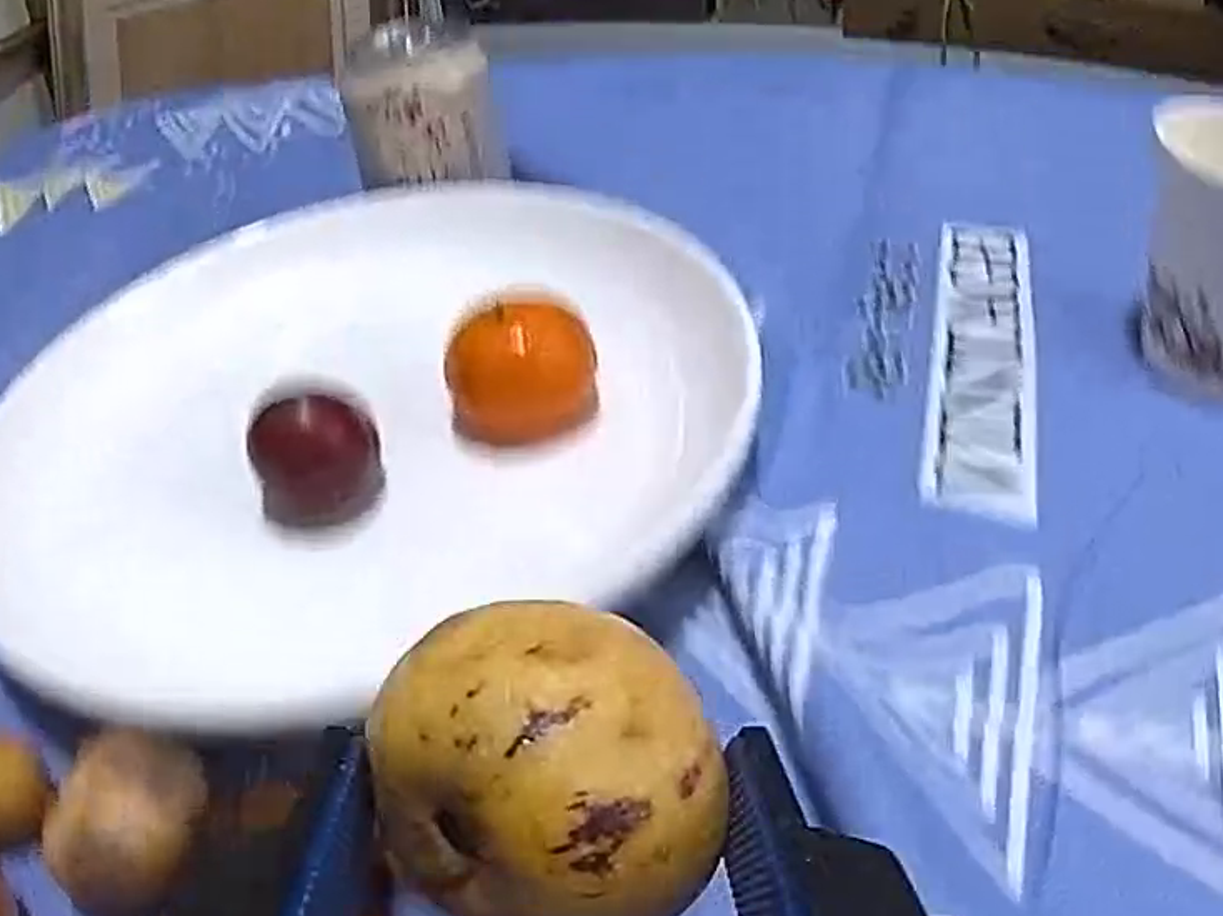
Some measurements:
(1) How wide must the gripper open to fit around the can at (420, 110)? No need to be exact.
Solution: Something like 2 inches.
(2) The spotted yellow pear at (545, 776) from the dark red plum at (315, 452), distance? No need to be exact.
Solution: They're about 8 inches apart.
